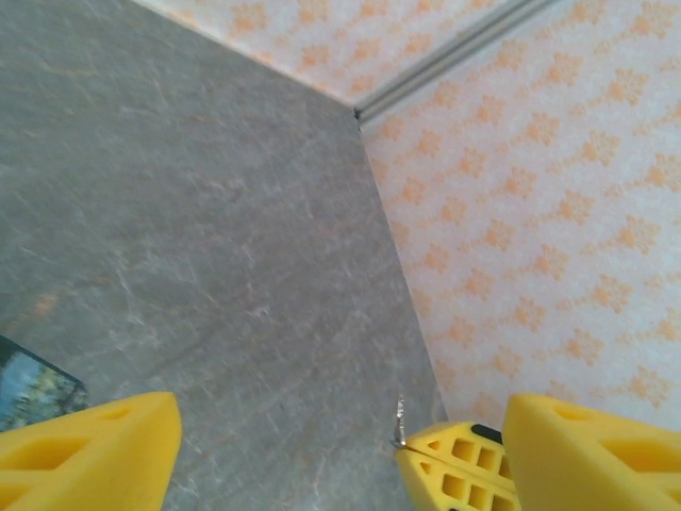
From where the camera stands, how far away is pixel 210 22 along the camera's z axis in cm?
55.5

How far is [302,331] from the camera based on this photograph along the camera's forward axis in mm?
498

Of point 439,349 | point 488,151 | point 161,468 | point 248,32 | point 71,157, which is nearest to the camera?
point 161,468

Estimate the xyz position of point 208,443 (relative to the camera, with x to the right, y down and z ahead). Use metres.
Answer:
(-0.111, 0.162, 0.361)

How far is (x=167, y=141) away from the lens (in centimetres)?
43.9

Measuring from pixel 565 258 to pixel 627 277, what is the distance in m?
0.087

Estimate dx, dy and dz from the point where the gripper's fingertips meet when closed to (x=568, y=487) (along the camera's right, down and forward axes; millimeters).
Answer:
(37, 3, -26)

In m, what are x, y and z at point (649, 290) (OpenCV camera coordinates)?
(0.458, 0.049, 0.604)

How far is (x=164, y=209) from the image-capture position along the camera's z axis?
40.8 cm

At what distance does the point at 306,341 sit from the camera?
19.66 inches

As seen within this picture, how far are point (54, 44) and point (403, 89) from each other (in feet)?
1.965

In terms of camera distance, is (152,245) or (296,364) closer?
(152,245)

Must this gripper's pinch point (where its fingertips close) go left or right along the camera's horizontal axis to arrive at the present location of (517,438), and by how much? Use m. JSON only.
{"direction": "right", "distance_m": 0.037}

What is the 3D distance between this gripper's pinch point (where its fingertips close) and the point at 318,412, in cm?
40.6

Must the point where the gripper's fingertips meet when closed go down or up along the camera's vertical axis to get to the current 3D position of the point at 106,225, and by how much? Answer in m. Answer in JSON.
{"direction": "up", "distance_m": 0.062}

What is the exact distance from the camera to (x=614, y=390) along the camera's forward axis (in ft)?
2.065

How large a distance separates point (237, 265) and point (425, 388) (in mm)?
388

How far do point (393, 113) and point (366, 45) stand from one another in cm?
17.5

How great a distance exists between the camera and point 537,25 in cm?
69.0

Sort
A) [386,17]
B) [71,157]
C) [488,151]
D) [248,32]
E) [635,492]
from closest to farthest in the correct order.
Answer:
1. [635,492]
2. [71,157]
3. [248,32]
4. [386,17]
5. [488,151]

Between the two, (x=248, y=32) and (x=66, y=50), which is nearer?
(x=66, y=50)

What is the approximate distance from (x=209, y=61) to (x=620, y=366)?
0.730 m

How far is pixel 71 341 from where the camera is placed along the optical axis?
0.307 m

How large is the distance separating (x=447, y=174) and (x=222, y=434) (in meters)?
0.605

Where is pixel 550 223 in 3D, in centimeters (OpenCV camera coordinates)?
(35.3, -5.5, 68.2)

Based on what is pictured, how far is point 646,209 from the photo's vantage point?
23.85 inches

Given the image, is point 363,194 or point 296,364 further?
point 363,194
